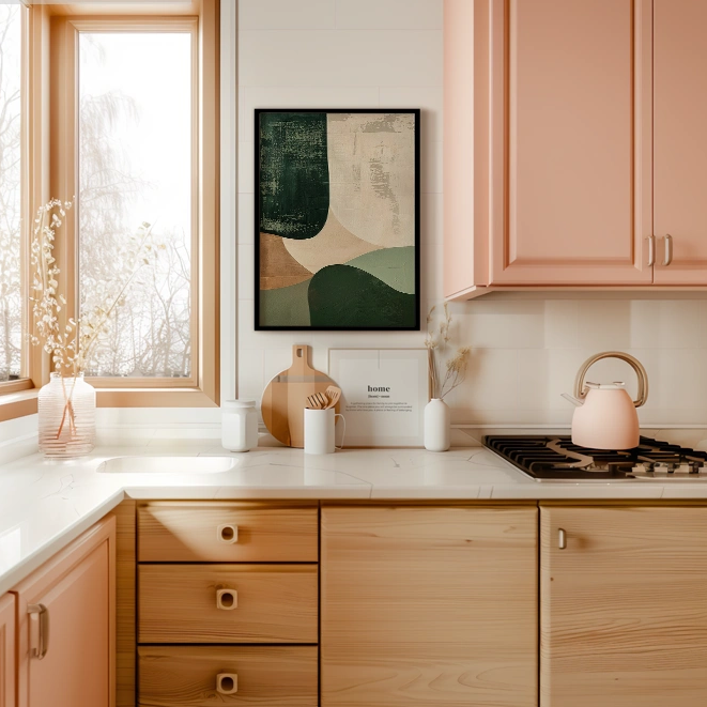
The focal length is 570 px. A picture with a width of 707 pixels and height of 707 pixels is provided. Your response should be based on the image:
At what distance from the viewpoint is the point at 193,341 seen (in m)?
2.02

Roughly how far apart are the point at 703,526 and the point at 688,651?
30cm

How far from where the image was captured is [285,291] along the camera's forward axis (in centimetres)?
192

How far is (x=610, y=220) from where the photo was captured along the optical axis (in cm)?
154

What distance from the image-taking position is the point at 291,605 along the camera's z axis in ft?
4.55

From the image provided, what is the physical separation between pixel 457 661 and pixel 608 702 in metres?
0.36

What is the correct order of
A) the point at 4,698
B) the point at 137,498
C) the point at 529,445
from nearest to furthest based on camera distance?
the point at 4,698 < the point at 137,498 < the point at 529,445

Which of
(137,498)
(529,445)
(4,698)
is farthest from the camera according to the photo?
(529,445)

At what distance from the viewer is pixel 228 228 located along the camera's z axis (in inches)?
75.9

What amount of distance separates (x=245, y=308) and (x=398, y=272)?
0.53m

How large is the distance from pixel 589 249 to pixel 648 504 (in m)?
0.66

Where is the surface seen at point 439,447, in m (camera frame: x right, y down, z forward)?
(0.27, 0.30, 1.83)

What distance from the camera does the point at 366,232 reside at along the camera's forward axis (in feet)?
6.29

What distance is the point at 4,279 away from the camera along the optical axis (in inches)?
69.0

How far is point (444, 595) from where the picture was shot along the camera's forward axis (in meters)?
1.38

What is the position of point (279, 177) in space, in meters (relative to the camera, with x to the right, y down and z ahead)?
(-0.25, -0.59, 1.91)

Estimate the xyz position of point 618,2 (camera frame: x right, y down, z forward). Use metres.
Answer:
(0.71, -0.94, 1.53)

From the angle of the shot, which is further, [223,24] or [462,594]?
[223,24]

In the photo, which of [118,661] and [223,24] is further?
[223,24]

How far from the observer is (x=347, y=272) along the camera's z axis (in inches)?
75.6

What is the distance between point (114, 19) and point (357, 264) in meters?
1.22

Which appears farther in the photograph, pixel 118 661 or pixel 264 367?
pixel 264 367

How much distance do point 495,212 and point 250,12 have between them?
111 centimetres
